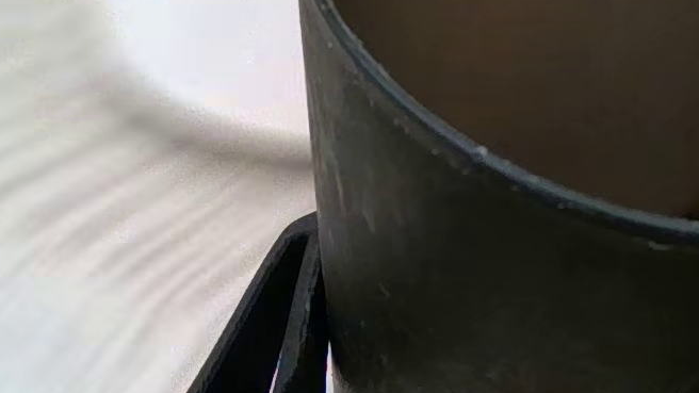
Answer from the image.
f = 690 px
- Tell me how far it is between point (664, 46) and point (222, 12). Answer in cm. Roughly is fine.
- 19 centimeters
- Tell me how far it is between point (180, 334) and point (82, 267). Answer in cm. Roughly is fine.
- 5 centimeters
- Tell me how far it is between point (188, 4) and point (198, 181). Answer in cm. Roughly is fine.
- 8 centimeters
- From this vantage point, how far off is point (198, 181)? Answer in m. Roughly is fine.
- 0.32 meters
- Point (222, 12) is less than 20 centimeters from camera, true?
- no
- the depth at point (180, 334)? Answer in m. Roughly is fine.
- 0.26 meters
